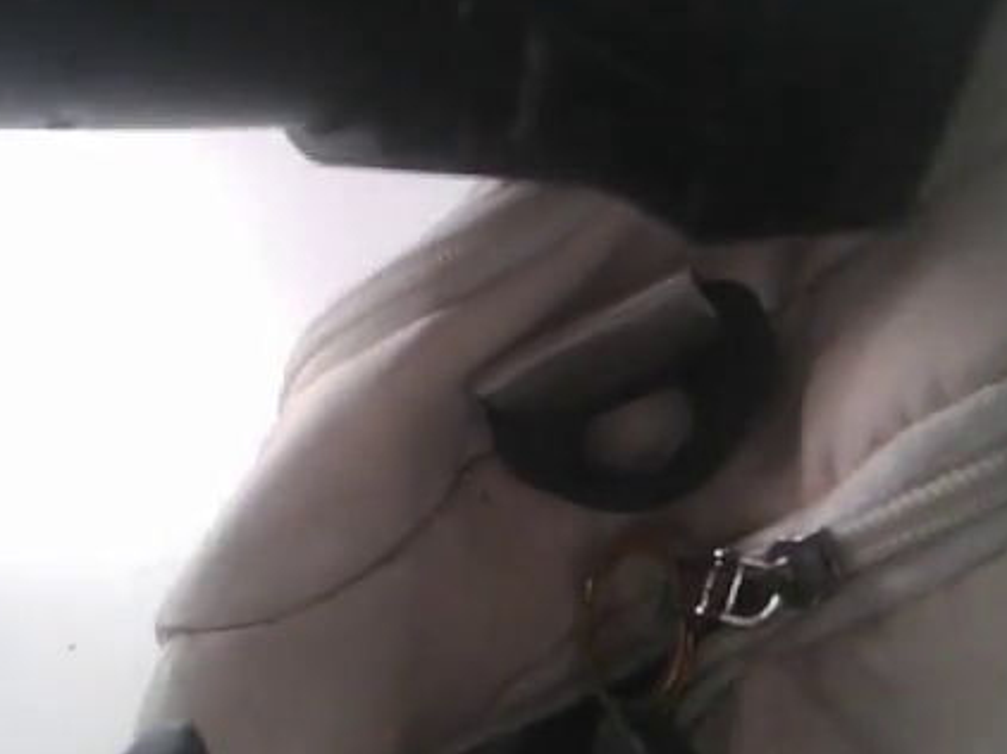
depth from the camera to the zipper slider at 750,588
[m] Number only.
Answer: 0.159
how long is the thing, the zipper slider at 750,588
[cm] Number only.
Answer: 1.9
